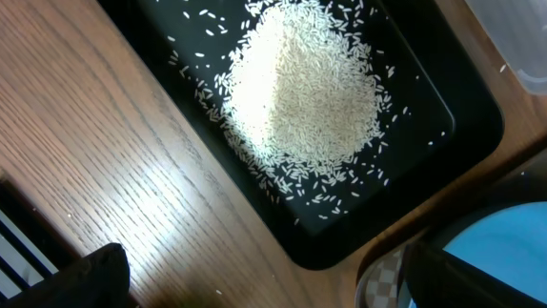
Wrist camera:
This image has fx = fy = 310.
(1) What is the depth value of the point at 81,246?
(a) 257 millimeters (b) 385 millimeters
Solution: a
(2) is the point at 363,136 closer than 100 millimeters to the camera
(a) No (b) Yes
Solution: a
(3) Need depth of the point at 445,137 from the camera.
(a) 266 millimeters (b) 536 millimeters
Solution: a
(4) Please tell me the depth of the point at 261,52 as seen from the camera.
(a) 246 millimeters (b) 508 millimeters (c) 171 millimeters (d) 353 millimeters
Solution: a
(5) Give the depth of the point at 443,141 relative to the camera.
(a) 181 millimeters (b) 266 millimeters
Solution: b
(6) Guess how far the point at 230,166 is from the lens.
(a) 248 millimeters (b) 1019 millimeters (c) 2068 millimeters (d) 502 millimeters
Solution: a
(7) What depth would a depth sensor at the camera report for the point at 451,72?
(a) 247 millimeters (b) 485 millimeters (c) 346 millimeters (d) 681 millimeters
Solution: a
(8) How far from the point at 451,72 is the point at 443,141?
(a) 103 millimeters (b) 57 millimeters (c) 32 millimeters
Solution: b
